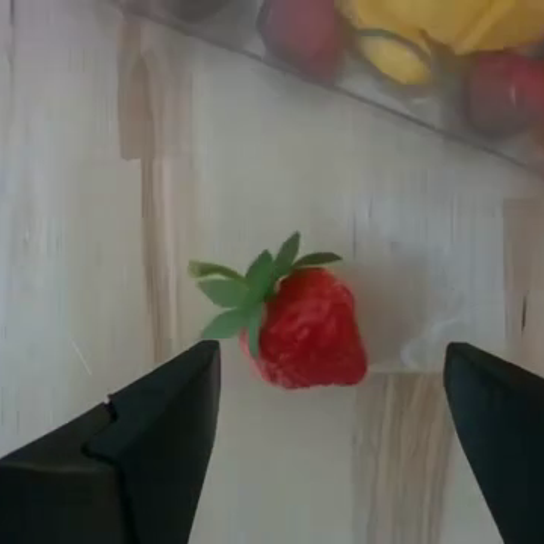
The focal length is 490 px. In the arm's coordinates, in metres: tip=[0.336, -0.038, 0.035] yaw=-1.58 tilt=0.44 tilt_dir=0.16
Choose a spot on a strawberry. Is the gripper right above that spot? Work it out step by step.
Strawberry: pixel (306, 328)
Going straight down, the gripper lands at: (334, 356)
Error right in the picture ≈ -0.007 m
Error up in the picture ≈ 0.007 m
Picture right, in the arm's axes = (cos(yaw), sin(yaw)) = (cos(-1.58), sin(-1.58)) = (-0.009, -1.000)
Picture up, in the arm's axes = (-sin(yaw), cos(yaw)) = (1.000, -0.009)
Move = error right * picture right + error up * picture up = -0.007 * (-0.009, -1.000) + 0.007 * (1.000, -0.009) = (0.007, 0.007) m
Goal = tip + move = (0.336, -0.038) + (0.007, 0.007) = (0.343, -0.031) m
Distance to move = sqrt(0.007^2 + 0.007^2) = 0.010 m
Lined up (within 0.02 m)? 0.010 < 0.02, so yes
